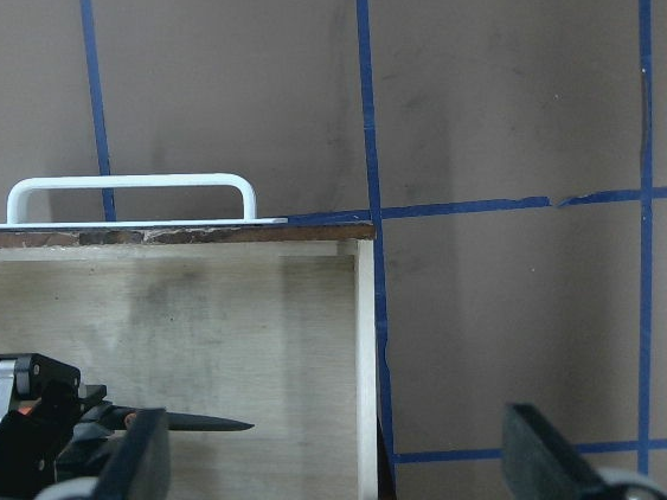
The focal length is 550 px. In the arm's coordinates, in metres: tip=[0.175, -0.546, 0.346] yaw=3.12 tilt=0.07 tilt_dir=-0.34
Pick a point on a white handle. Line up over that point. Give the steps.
White handle: pixel (23, 188)
Going straight down, the gripper lands at: (328, 272)
Error right in the picture ≈ -0.205 m
Error up in the picture ≈ 0.065 m
Picture right, in the arm's axes = (cos(yaw), sin(yaw)) = (cos(3.12), sin(3.12)) = (-1.000, 0.022)
Picture up, in the arm's axes = (-sin(yaw), cos(yaw)) = (-0.022, -1.000)
Move = error right * picture right + error up * picture up = -0.205 * (-1.000, 0.022) + 0.065 * (-0.022, -1.000) = (0.204, -0.070) m
New position = tip + move = (0.175, -0.546) + (0.204, -0.070) = (0.379, -0.616) m
Distance to move = sqrt(0.204^2 + (-0.070)^2) = 0.216 m
Already lined up (within 0.02 m)? 0.216 >= 0.02, so no
